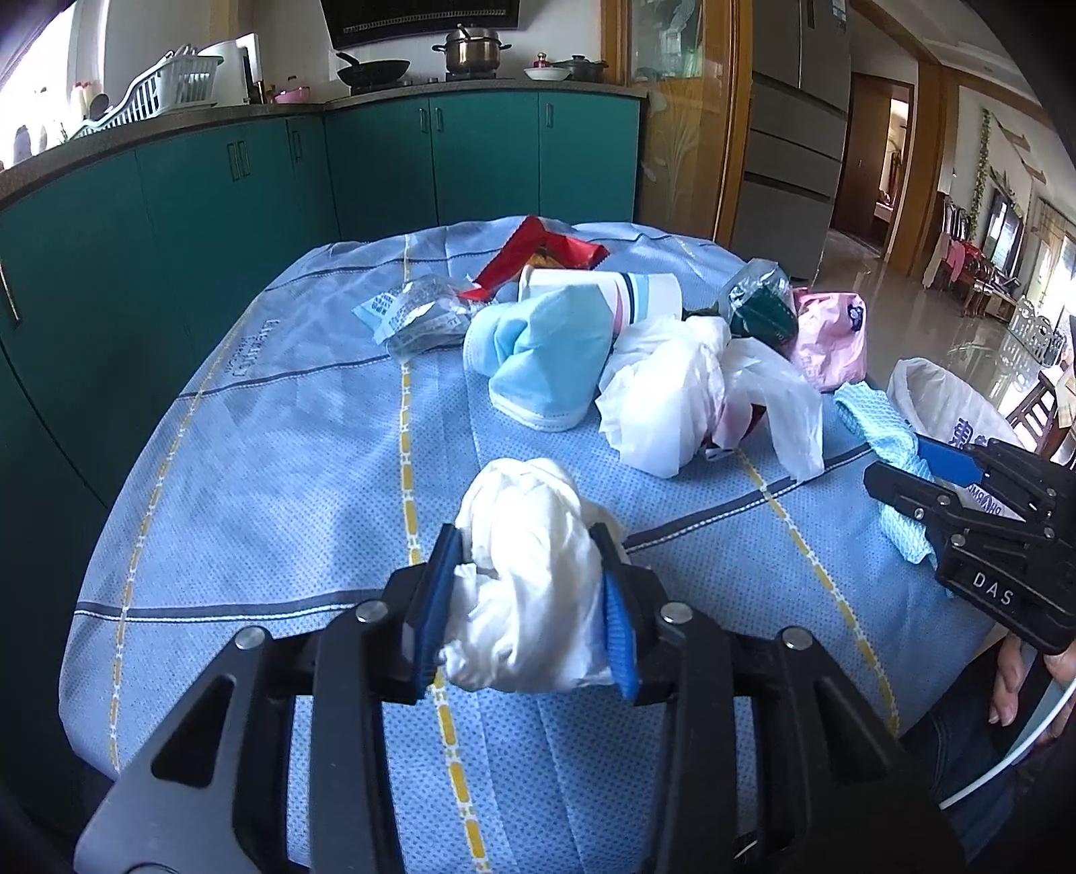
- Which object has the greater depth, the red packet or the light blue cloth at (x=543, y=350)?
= red packet
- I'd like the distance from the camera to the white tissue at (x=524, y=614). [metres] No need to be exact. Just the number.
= 0.09
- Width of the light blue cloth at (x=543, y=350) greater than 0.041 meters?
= yes
